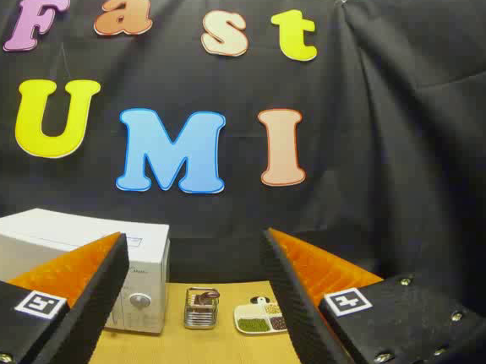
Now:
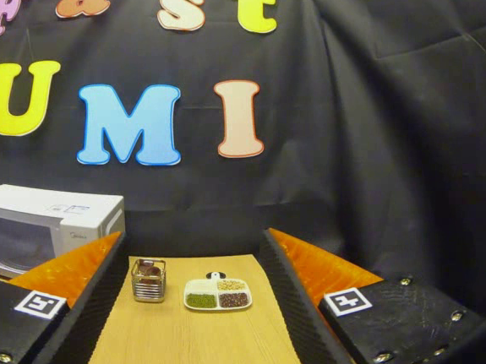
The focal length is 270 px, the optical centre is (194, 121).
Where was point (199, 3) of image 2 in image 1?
[241, 28]
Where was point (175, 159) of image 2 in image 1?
[219, 187]
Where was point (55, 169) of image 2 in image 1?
[92, 194]
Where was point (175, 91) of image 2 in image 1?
[220, 119]
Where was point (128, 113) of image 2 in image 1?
[171, 140]
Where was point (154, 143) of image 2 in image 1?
[198, 171]
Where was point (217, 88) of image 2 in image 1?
[261, 116]
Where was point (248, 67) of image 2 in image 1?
[290, 95]
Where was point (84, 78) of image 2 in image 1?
[126, 100]
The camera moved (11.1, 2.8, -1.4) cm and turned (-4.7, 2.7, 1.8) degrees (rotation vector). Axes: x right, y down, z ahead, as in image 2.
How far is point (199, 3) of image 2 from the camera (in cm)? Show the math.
In image 1: (241, 28)
Lens distortion: too large to triangulate
Estimated depth ≈ 100.6 cm
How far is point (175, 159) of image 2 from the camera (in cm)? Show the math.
In image 1: (219, 187)
Lens distortion: too large to triangulate
Estimated depth ≈ 88.9 cm
